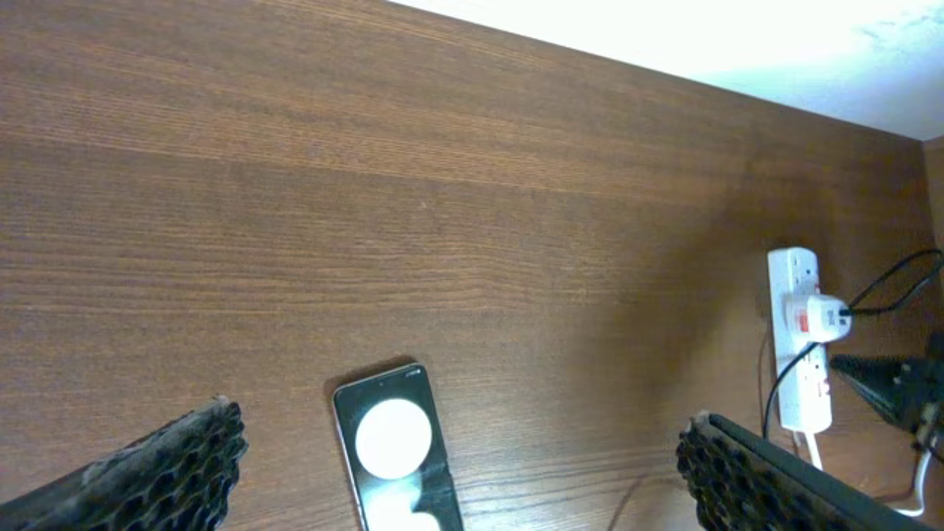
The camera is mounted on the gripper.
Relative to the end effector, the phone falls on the left.
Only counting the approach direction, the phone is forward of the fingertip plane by 20 cm.
